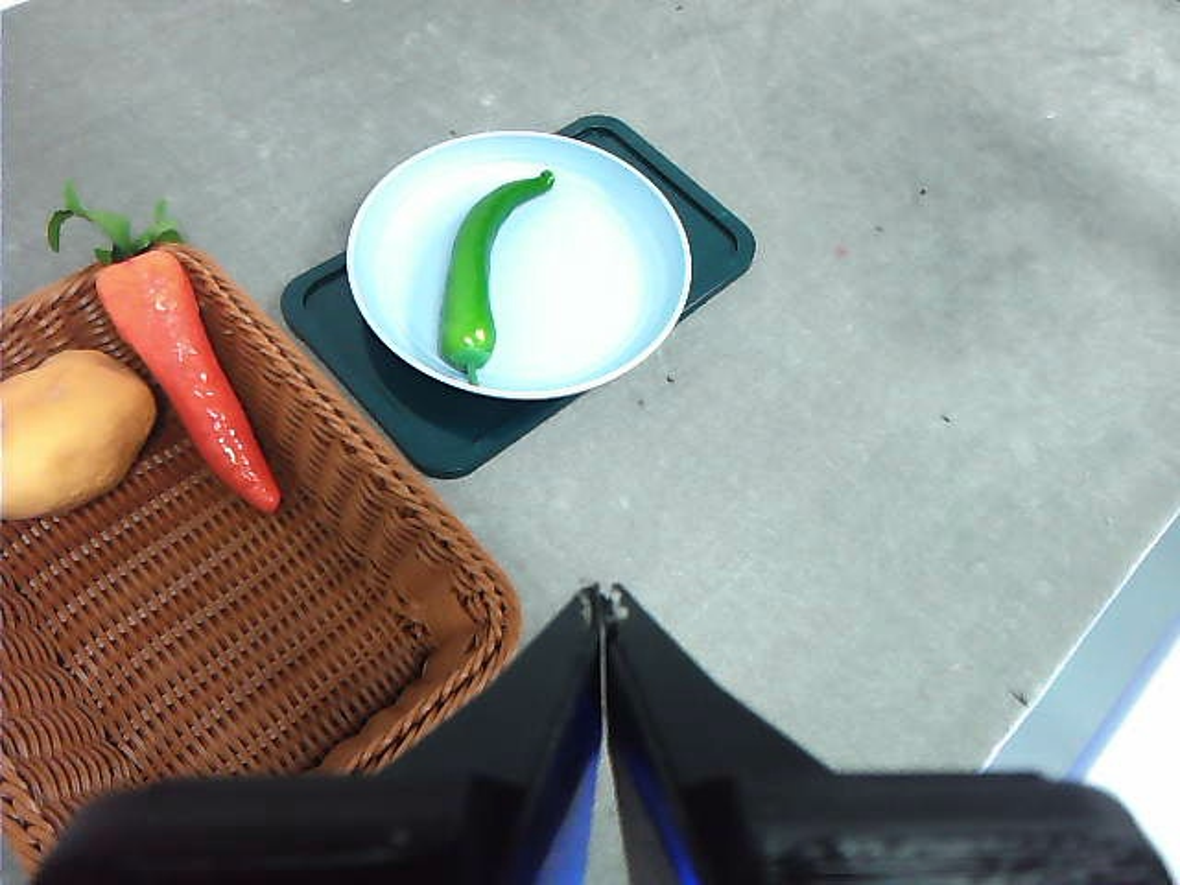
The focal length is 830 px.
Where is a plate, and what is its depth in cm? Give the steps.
Location: (592, 262)
Edges: (347, 264), (690, 264)
Span in the image = 690 - 347 = 343 px
True span ≈ 19.7 cm
Distance from the camera = focal length × true span / span in the image = 830 × 19.7 / 343 = 47.7 cm
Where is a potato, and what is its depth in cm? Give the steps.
Location: (80, 413)
Edges: (78, 351), (78, 504)
Span in the image = 504 - 351 = 153 px
True span ≈ 7.1 cm
Distance from the camera = focal length × true span / span in the image = 830 × 7.1 / 153 = 38.5 cm
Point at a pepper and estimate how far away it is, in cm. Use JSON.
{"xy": [469, 327], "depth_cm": 45.5}
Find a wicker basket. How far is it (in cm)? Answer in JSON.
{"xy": [194, 635], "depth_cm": 38.7}
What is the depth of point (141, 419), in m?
0.400
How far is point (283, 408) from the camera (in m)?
0.412
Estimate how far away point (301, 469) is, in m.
0.417
